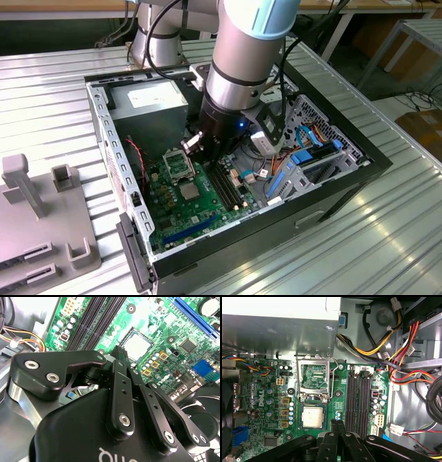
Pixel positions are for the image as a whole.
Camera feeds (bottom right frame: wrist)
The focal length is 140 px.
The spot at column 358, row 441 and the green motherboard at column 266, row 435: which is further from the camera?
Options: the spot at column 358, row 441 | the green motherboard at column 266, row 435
the green motherboard at column 266, row 435
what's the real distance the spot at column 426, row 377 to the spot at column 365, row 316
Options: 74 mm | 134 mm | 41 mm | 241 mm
134 mm
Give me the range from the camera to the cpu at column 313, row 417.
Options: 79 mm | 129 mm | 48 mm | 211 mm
211 mm
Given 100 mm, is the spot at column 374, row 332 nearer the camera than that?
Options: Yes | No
No
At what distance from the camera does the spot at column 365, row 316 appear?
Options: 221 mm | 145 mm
221 mm
